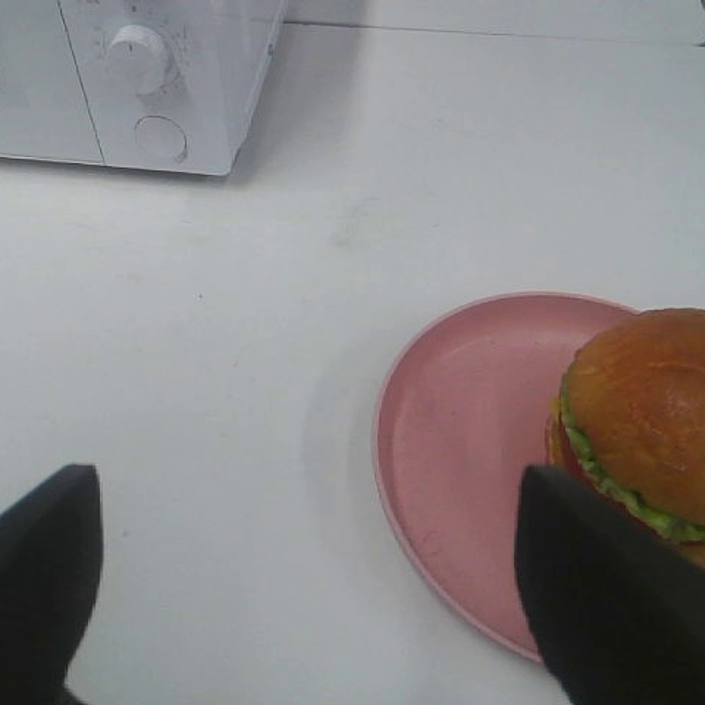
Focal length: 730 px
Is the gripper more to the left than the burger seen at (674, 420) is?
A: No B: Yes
B
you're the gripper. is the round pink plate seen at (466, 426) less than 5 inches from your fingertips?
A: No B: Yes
A
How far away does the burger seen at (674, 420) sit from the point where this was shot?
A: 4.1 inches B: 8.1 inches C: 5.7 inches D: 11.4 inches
D
